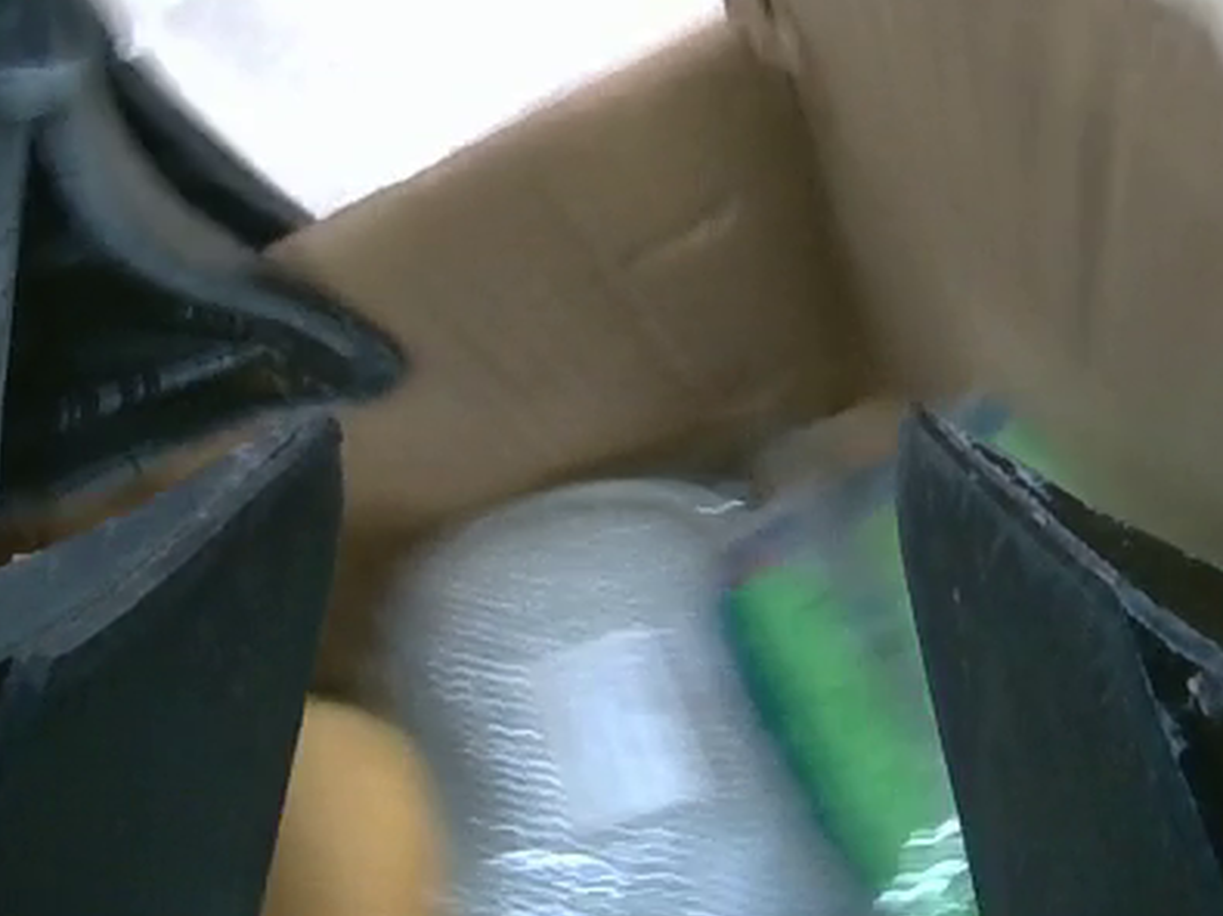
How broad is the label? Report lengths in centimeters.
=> 3.1
